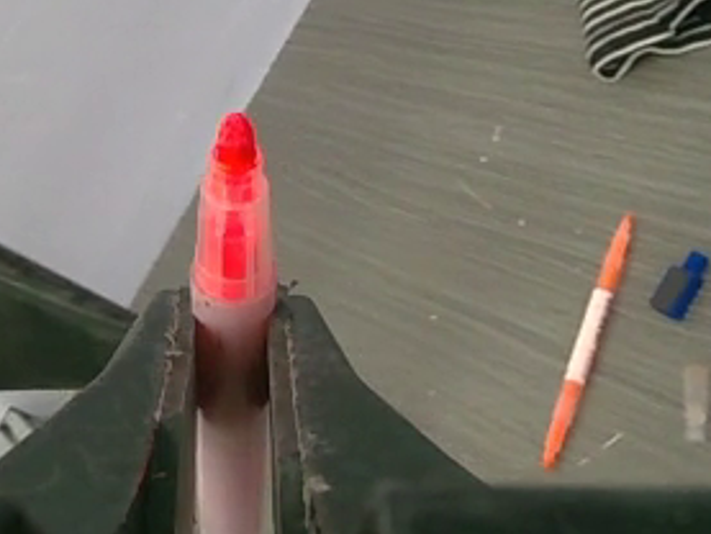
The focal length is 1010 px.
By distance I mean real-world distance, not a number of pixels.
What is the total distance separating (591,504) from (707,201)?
1.669ft

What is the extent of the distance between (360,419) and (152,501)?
0.082 ft

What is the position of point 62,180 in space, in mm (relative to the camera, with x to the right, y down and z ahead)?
(-231, -67, 773)

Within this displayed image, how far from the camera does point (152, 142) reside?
81.5cm

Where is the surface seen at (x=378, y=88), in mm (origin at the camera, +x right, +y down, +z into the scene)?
(15, -124, 700)

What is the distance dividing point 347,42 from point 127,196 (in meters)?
0.224

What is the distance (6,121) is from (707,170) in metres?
0.485

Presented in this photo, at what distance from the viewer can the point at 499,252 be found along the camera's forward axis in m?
0.578

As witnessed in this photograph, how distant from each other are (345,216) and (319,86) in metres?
0.126

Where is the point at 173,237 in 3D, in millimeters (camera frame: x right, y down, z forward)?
(-144, -23, 783)

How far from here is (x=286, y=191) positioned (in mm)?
713

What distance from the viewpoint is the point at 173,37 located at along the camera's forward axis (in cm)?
79.5

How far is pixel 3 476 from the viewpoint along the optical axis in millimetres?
80

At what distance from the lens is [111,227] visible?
2.670 feet

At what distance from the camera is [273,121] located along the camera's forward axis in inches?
29.74

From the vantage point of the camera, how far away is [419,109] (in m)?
0.666

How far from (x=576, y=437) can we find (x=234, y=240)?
413 millimetres

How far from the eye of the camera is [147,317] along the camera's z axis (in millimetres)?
129
